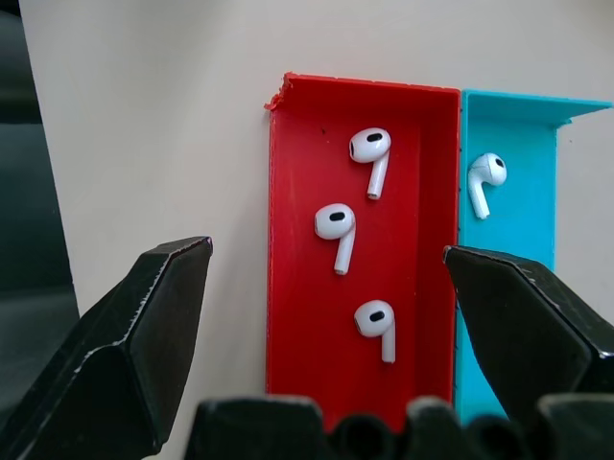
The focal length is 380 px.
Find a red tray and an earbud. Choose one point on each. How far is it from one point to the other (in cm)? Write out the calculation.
Red tray: at (320, 359), depth ≈ 17.4 cm
Earbud: at (374, 316), depth ≈ 17.2 cm
Offset in the image plane ≈ 3.2 cm
Depth offset = 17.4 - 17.2 = 0.2 cm
Total distance = sqrt(offset in the image plane^2 + depth offset^2) = sqrt(3.2^2 + 0.2^2) = 3.2 cm
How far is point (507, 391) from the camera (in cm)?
7.7
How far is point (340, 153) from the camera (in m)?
0.17
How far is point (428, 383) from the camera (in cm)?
17.1
